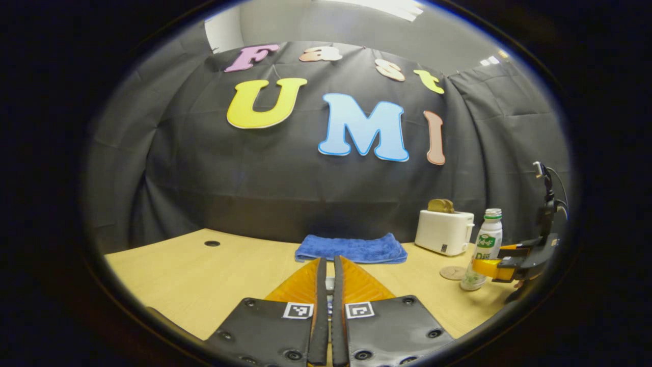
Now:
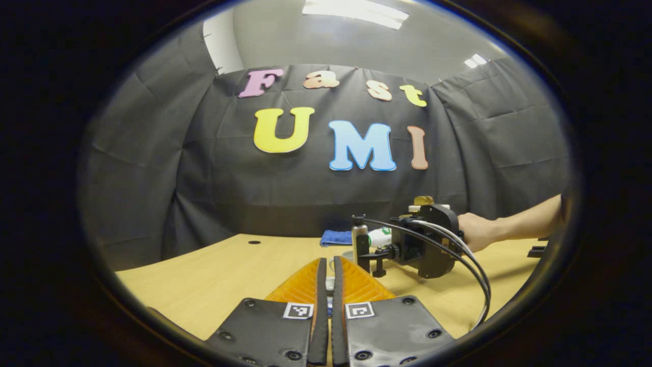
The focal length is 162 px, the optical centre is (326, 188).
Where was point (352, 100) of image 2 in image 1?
[356, 75]
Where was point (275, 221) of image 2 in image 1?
[243, 218]
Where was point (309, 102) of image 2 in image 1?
[302, 74]
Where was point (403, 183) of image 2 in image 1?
[415, 179]
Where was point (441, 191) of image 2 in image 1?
[457, 195]
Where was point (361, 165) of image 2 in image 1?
[363, 150]
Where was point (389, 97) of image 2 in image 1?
[401, 77]
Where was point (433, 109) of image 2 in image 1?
[451, 99]
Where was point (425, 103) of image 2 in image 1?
[442, 90]
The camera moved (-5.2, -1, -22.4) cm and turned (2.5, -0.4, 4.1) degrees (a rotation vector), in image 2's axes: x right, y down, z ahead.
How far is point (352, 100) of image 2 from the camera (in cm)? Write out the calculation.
Match in image 1: (356, 75)
Lens distortion: too large to triangulate
Depth by eye ~ 87.9 cm
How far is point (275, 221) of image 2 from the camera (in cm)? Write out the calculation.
Match in image 1: (243, 218)
Lens distortion: too large to triangulate
Depth by eye ~ 79.2 cm
